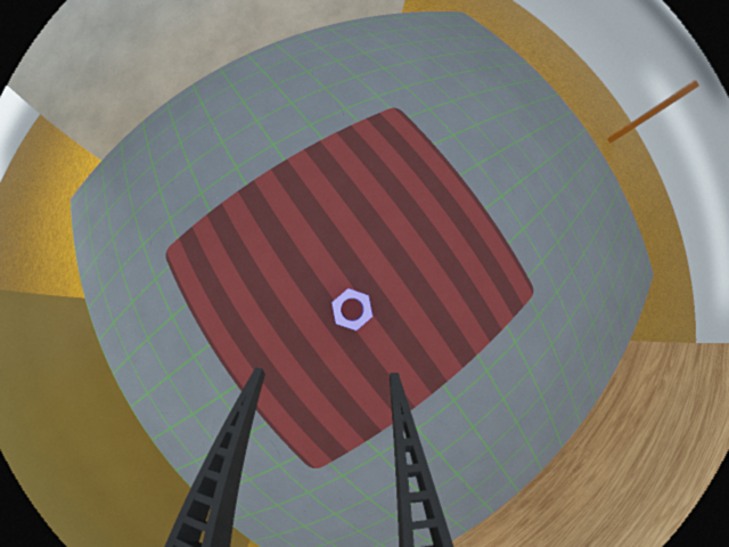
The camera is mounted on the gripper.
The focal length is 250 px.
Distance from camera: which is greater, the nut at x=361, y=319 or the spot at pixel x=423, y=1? The spot at pixel x=423, y=1.
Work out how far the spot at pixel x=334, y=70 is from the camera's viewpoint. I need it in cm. ~21.7 cm.
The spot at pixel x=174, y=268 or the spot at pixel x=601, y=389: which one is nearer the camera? The spot at pixel x=174, y=268.
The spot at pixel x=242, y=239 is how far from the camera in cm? ~18.3 cm.
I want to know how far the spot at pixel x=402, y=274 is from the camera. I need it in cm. ~19.4 cm.
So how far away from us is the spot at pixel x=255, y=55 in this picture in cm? ~21.1 cm.
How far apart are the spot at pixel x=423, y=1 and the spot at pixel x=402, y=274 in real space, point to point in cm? ~273.8 cm.
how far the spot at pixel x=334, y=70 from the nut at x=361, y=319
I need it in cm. ~26.6 cm.
